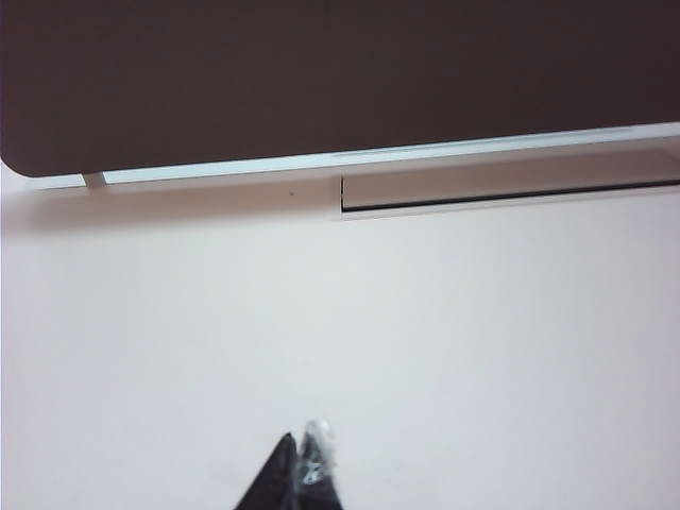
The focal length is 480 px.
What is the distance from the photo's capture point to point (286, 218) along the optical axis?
50.2 centimetres

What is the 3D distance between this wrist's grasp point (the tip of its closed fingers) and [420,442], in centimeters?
18.4

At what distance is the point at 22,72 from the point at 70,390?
0.411 metres

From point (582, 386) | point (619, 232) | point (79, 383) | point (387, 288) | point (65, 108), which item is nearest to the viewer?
point (582, 386)

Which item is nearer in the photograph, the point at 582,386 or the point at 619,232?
the point at 582,386

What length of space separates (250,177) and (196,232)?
0.138m

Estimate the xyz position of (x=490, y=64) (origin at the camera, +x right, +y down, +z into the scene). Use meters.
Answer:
(0.161, -0.212, 0.543)

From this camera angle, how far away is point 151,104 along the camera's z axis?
0.563 meters

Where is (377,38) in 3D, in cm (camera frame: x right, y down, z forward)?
(3.4, -23.4, 52.9)

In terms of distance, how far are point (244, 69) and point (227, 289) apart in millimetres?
278

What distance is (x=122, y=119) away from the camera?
1.875ft

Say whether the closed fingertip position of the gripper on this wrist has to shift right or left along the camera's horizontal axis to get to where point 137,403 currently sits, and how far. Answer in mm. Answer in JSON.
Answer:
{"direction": "left", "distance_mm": 121}

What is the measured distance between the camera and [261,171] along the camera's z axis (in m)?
0.618

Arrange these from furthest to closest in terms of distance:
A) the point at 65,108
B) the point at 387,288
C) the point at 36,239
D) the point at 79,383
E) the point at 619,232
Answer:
the point at 65,108
the point at 36,239
the point at 619,232
the point at 387,288
the point at 79,383

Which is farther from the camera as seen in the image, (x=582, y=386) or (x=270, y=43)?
(x=270, y=43)

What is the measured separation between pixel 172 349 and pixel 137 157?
34.2 centimetres

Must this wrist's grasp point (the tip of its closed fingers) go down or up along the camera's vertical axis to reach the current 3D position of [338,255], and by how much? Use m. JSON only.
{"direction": "up", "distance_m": 0.035}

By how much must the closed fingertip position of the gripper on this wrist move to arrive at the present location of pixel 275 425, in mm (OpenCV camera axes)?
(-32, 62, 183)

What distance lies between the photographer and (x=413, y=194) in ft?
1.715

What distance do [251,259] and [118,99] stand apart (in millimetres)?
282

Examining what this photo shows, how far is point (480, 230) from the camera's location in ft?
1.472

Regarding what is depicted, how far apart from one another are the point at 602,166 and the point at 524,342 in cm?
32.2

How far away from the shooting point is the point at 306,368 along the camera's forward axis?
1.034ft

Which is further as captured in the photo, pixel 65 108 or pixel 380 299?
pixel 65 108

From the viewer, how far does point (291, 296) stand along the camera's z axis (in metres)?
0.383

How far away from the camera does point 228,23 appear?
520 mm

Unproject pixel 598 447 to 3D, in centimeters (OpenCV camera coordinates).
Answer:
(13.0, 10.0, 24.9)
